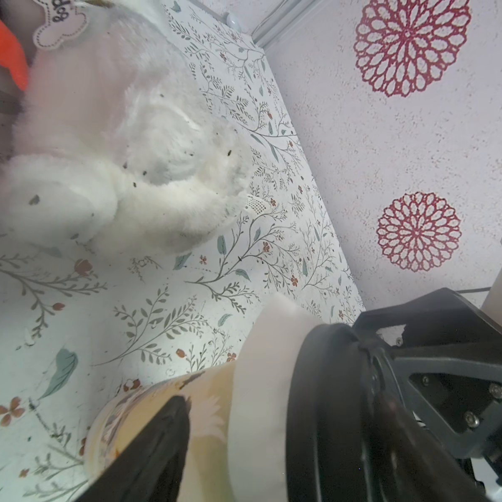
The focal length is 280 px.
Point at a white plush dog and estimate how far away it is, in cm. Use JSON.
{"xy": [129, 168], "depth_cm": 13.9}
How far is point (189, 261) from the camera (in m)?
0.270
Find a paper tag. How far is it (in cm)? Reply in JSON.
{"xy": [65, 25], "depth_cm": 16.4}
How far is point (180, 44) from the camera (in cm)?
36.3
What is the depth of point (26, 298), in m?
0.170
